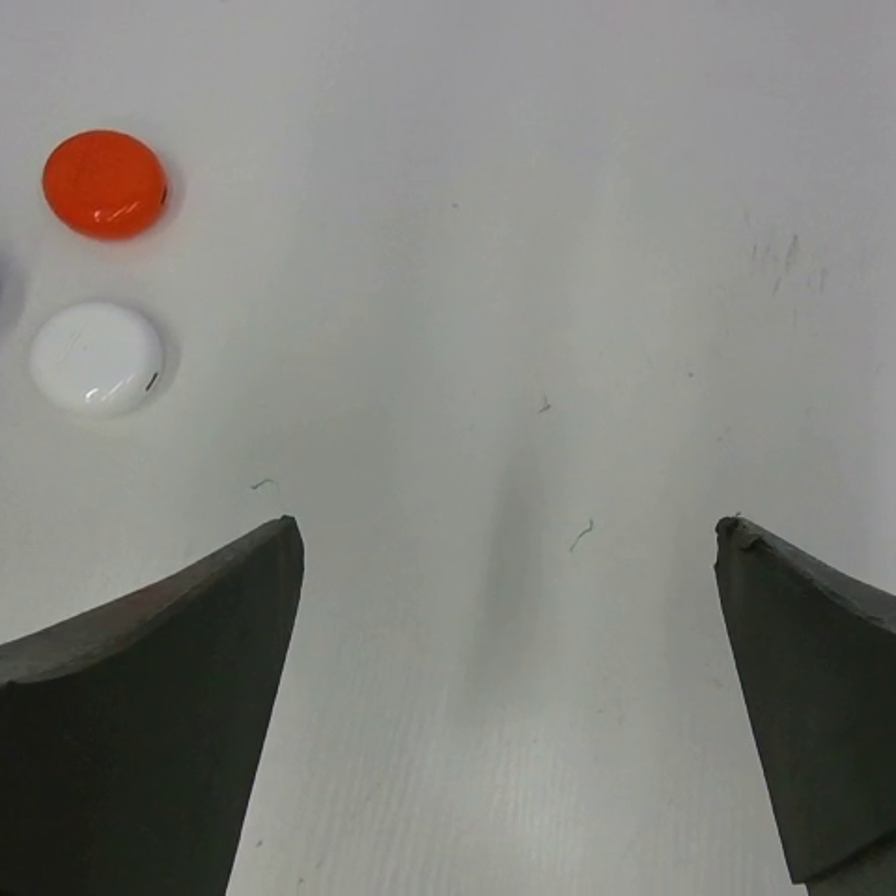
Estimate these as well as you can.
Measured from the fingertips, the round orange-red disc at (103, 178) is 26.9 centimetres away.
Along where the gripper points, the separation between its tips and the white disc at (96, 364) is 12.6 centimetres.
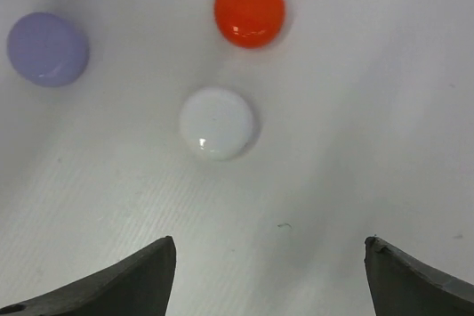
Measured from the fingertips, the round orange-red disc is 16.3 centimetres away.
